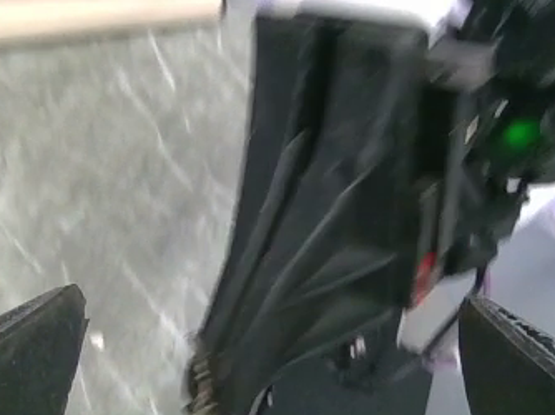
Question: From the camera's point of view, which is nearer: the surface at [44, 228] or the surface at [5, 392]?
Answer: The surface at [5, 392].

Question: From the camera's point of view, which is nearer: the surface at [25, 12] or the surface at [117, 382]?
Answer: The surface at [117, 382].

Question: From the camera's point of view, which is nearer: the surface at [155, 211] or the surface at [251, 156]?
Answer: The surface at [251, 156].

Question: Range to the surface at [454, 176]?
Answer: 0.219 meters.

